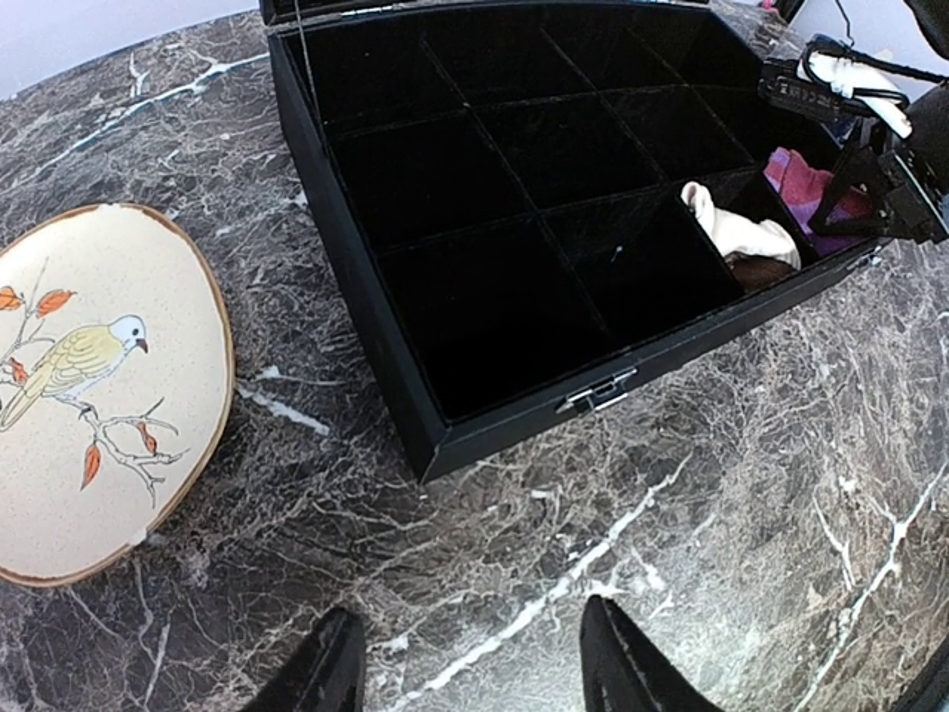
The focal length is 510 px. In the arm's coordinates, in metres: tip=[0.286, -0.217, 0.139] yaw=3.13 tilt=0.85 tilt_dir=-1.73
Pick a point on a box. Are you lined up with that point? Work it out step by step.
Box: pixel (496, 155)
Where the gripper would land if it went straight down: (424, 596)
Gap right in the picture ≈ 0.028 m
Gap up in the picture ≈ 0.197 m
Picture right, in the arm's axes = (cos(yaw), sin(yaw)) = (cos(3.13), sin(3.13)) = (-1.000, 0.012)
Picture up, in the arm's axes = (-sin(yaw), cos(yaw)) = (-0.012, -1.000)
Move = gap right * picture right + gap up * picture up = 0.028 * (-1.000, 0.012) + 0.197 * (-0.012, -1.000) = (-0.030, -0.197) m
New position = tip + move = (0.286, -0.217) + (-0.030, -0.197) = (0.256, -0.414) m
Distance to move = sqrt((-0.030)^2 + (-0.197)^2) = 0.199 m
Lined up (within 0.02 m)? 0.199 >= 0.02, so no
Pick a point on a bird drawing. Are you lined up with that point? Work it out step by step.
Bird drawing: pixel (86, 355)
Where the gripper would land if it went straight down: (424, 596)
Gap right in the picture ≈ -0.177 m
Gap up in the picture ≈ 0.102 m
Picture right, in the arm's axes = (cos(yaw), sin(yaw)) = (cos(3.13), sin(3.13)) = (-1.000, 0.012)
Picture up, in the arm's axes = (-sin(yaw), cos(yaw)) = (-0.012, -1.000)
Move = gap right * picture right + gap up * picture up = -0.177 * (-1.000, 0.012) + 0.102 * (-0.012, -1.000) = (0.176, -0.104) m
New position = tip + move = (0.286, -0.217) + (0.176, -0.104) = (0.462, -0.321) m
Distance to move = sqrt(0.176^2 + (-0.104)^2) = 0.204 m
Lined up (within 0.02 m)? 0.204 >= 0.02, so no
